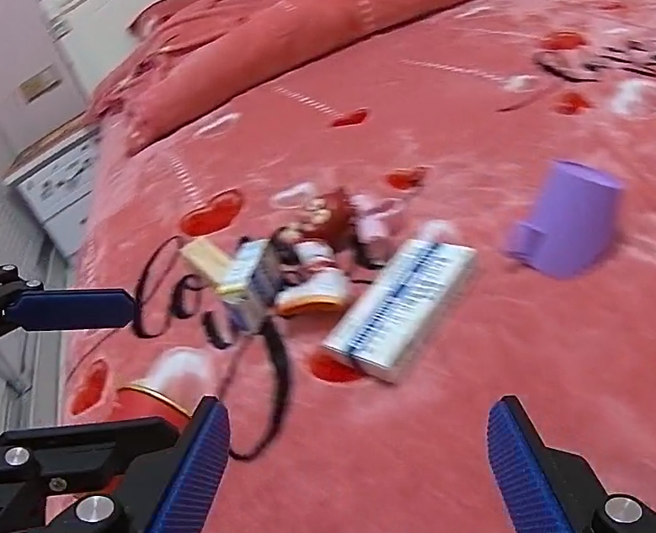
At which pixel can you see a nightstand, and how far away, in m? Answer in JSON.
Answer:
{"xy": [60, 186], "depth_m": 1.702}

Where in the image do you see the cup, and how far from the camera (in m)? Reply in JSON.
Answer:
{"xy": [573, 221], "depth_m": 0.324}

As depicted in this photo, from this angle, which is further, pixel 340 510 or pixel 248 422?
pixel 248 422

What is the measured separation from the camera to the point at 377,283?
37.1cm

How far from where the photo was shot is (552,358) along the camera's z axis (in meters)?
0.290

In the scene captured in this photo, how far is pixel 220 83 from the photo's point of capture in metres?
0.943

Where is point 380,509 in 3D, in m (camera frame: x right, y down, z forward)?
(0.027, 0.129, 0.255)

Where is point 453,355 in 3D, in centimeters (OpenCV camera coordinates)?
(7.9, 5.6, 31.8)

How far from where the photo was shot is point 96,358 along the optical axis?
0.450 meters

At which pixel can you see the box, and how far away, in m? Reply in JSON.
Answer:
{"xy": [400, 307], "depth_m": 0.340}

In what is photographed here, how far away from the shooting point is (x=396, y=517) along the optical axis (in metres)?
0.249

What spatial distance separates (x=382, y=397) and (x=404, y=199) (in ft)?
0.722

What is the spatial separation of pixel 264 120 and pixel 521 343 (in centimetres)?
60.3

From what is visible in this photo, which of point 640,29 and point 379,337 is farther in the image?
point 640,29

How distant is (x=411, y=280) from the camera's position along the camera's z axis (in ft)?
1.168

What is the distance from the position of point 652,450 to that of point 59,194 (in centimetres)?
191.8

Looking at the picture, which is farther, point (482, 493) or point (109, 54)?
point (109, 54)

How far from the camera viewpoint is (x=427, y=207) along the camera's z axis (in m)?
0.452

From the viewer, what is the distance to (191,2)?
1746 millimetres

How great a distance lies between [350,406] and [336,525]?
80mm
